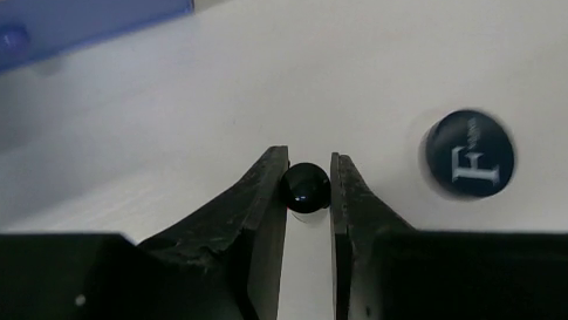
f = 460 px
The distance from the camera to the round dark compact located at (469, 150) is 13 inches.
